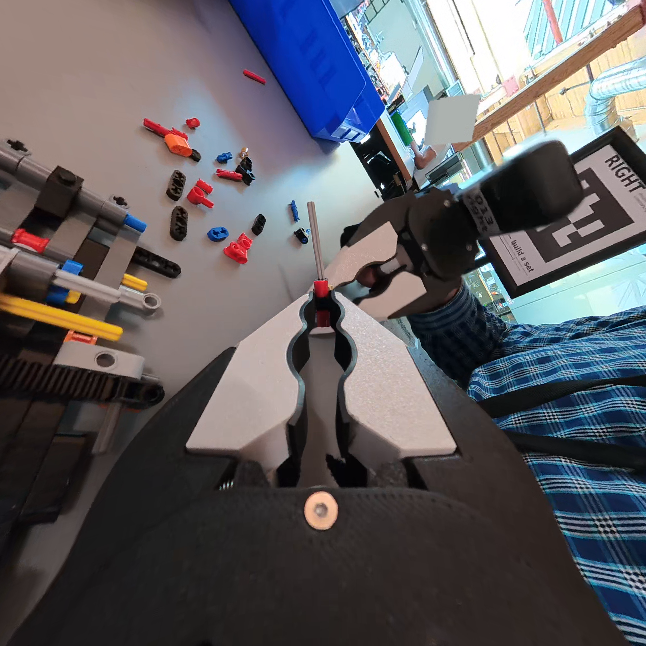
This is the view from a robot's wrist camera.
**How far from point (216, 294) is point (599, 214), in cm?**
79.7cm

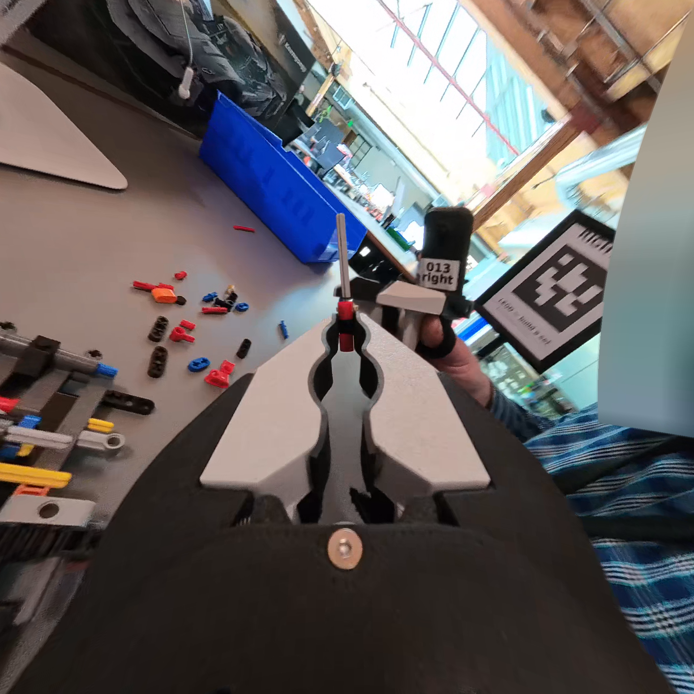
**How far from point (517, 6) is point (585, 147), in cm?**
161.4cm

